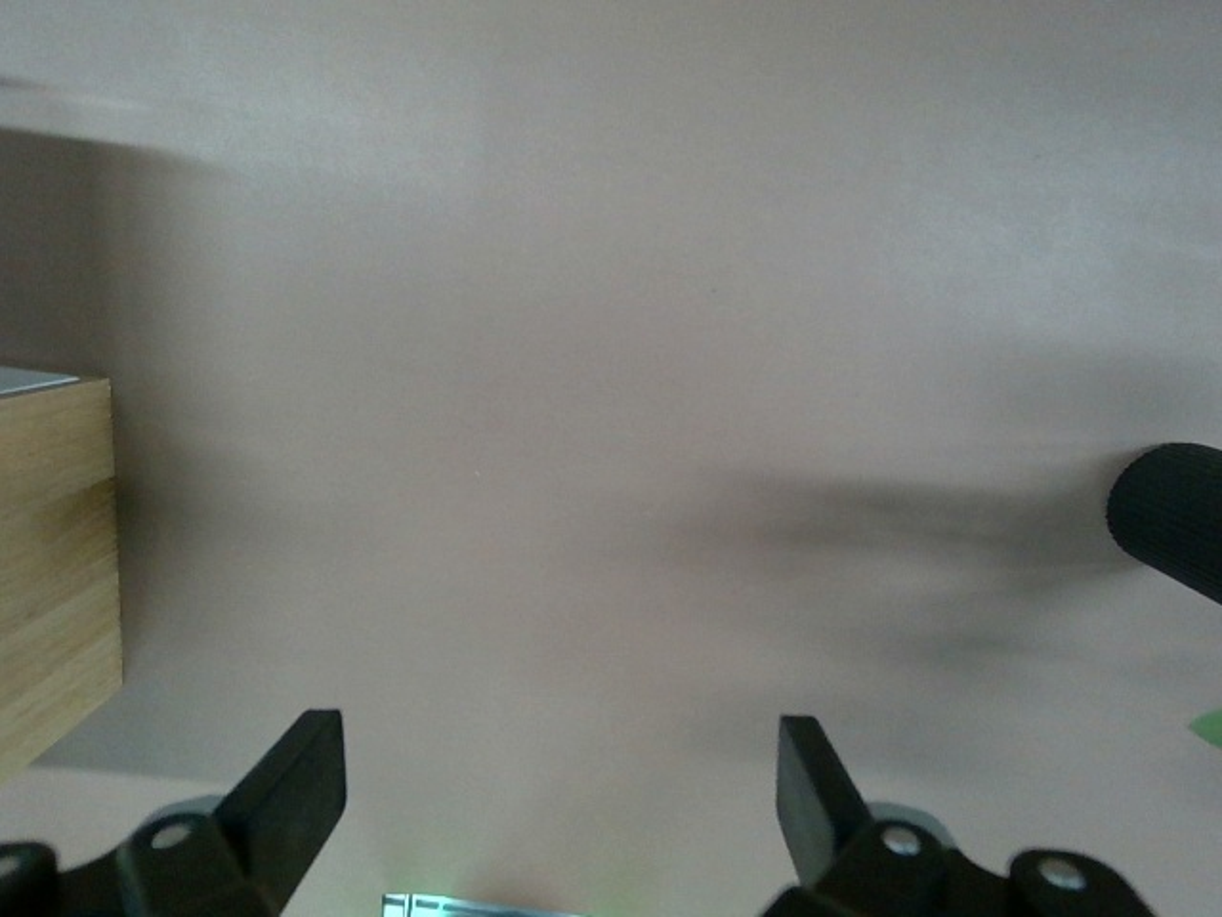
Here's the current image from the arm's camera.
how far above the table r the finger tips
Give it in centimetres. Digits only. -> 38.9
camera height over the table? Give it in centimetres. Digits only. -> 53.3
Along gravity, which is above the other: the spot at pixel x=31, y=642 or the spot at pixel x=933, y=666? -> spot at pixel x=31, y=642
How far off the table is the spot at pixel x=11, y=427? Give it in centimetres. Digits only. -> 9.0
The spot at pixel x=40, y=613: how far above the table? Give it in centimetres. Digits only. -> 7.9
